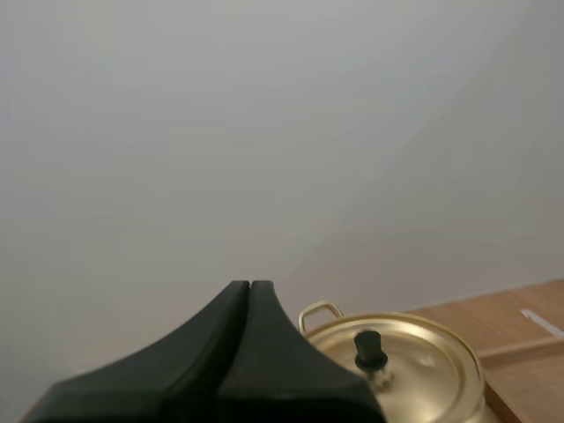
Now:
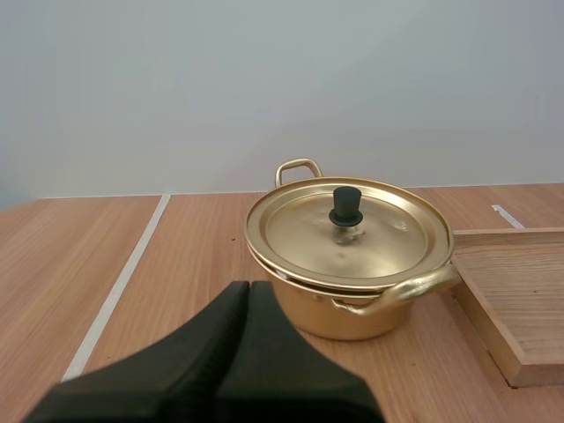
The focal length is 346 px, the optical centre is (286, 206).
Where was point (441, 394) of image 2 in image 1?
out of view
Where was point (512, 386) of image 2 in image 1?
out of view
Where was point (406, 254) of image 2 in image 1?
[438, 394]
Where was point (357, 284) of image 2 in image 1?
out of view
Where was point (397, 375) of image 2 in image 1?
out of view
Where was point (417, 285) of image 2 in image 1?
out of view
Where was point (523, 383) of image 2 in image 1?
out of view
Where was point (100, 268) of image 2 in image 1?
out of view
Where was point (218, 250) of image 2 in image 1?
hidden
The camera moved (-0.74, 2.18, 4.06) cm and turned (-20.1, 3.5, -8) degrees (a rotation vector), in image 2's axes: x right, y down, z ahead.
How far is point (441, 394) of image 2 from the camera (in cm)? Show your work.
In image 1: out of view, so can't triangulate
Depth ~ 23.4 cm
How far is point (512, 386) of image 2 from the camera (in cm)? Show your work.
In image 1: out of view, so can't triangulate
Depth ~ 23.7 cm
